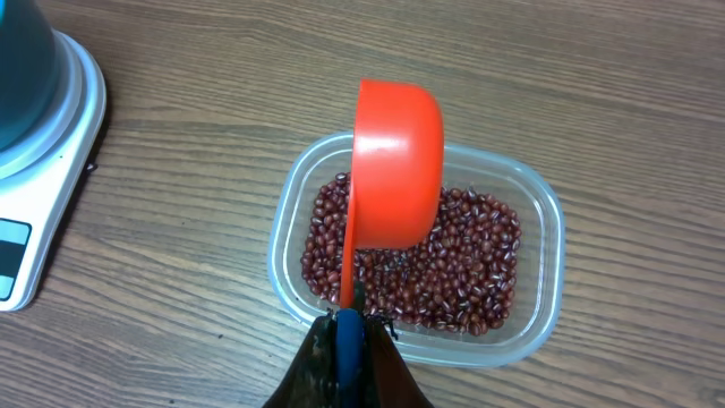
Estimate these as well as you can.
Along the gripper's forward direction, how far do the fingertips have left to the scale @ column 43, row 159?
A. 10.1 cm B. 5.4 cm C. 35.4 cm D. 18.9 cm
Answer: D
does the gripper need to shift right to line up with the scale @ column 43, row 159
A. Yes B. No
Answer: B
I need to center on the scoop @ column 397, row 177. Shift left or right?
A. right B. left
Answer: A
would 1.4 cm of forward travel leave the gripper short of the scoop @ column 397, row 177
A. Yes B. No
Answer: A
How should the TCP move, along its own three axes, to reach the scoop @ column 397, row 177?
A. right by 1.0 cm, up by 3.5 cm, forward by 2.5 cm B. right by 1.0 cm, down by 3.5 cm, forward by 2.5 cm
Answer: A
